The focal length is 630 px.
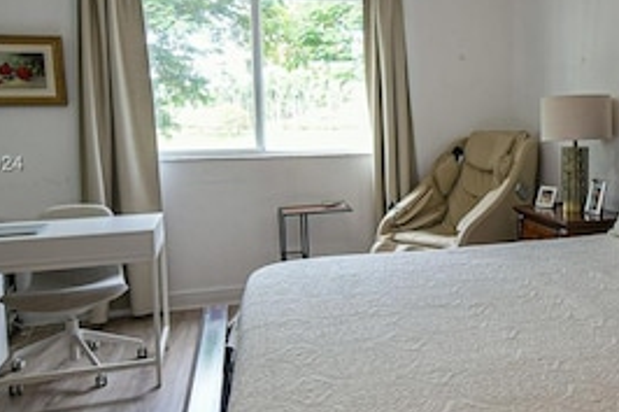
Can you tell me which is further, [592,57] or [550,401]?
[592,57]

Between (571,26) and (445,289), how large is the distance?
7.83 feet

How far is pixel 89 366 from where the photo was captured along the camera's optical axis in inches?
135

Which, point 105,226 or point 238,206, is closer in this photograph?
point 105,226

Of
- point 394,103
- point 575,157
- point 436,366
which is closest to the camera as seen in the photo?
point 436,366

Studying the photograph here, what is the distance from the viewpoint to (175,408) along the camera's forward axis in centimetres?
298

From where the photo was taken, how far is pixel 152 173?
4.21 m

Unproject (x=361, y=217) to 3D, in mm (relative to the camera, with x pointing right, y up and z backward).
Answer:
(406, -80, -4565)

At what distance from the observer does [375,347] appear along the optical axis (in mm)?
1596

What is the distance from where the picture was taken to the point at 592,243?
256 cm

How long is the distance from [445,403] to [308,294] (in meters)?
0.91

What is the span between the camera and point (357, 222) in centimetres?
458

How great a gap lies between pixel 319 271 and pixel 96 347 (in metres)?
1.90

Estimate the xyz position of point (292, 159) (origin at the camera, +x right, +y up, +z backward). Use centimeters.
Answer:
(-7, 32, -446)

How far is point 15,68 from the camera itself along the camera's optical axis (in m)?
4.19

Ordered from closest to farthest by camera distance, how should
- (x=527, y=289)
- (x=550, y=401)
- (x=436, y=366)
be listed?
(x=550, y=401), (x=436, y=366), (x=527, y=289)

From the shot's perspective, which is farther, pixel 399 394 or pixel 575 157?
pixel 575 157

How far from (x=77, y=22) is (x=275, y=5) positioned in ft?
3.81

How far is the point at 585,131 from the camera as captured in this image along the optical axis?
9.88 feet

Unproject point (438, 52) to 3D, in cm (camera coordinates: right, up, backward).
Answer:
(93, 110, -440)

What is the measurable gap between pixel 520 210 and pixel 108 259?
2.04 meters

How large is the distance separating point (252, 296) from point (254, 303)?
3.4 inches

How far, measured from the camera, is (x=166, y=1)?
4311 mm
